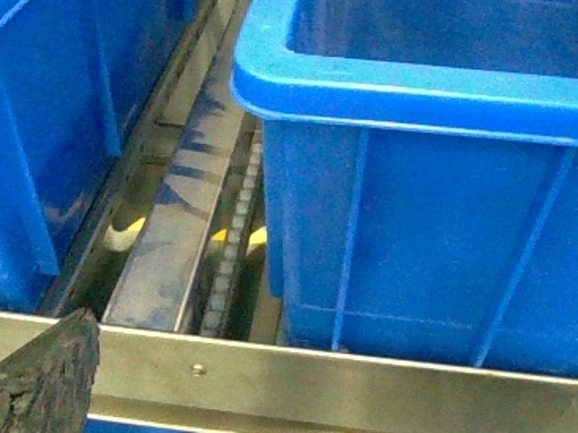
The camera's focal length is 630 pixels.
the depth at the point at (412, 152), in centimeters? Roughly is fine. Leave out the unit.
20
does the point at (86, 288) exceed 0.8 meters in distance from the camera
no
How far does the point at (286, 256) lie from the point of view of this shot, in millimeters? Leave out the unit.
259
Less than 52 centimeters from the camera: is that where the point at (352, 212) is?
yes
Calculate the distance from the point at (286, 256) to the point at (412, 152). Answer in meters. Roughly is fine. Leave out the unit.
0.08
